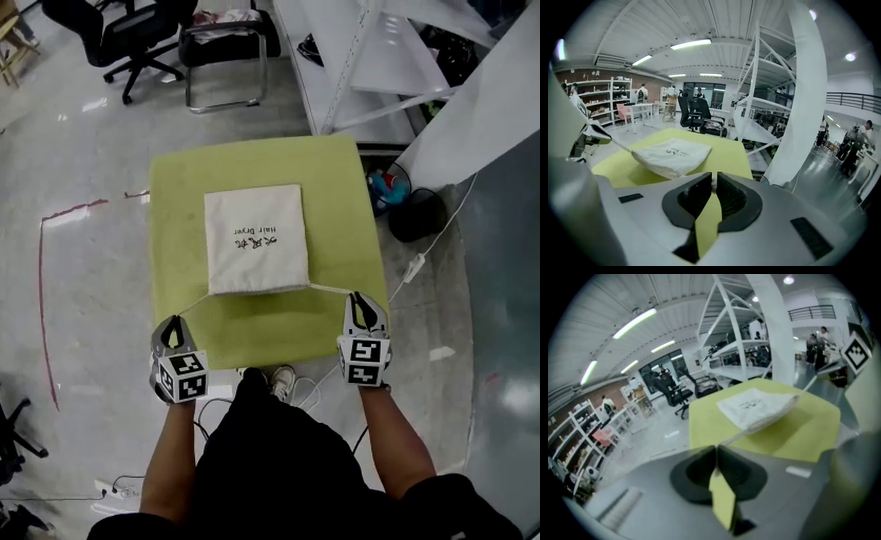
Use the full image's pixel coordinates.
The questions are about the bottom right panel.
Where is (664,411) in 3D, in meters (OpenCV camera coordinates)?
(-1.733, 0.132, 2.413)

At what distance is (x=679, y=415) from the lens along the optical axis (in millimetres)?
1880

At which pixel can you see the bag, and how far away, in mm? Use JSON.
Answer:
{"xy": [756, 406], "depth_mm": 287}

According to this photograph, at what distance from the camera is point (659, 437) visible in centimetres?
133.2

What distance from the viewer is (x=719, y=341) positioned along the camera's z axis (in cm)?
177.4

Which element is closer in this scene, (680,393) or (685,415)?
(680,393)

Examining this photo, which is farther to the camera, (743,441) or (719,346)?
(719,346)

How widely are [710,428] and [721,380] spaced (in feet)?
9.386

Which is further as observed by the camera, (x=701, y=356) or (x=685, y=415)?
(x=701, y=356)

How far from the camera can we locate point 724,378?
9.469ft

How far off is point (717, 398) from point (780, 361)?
0.938 m

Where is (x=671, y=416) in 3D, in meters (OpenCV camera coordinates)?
(-1.180, 0.245, 1.944)

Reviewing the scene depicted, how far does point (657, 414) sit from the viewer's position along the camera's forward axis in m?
2.363

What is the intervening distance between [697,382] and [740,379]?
2.056 feet

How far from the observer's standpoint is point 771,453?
0.495 ft

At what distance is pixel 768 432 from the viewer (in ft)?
0.659

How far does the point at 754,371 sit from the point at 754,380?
649 mm

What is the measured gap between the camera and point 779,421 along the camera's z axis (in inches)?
8.43
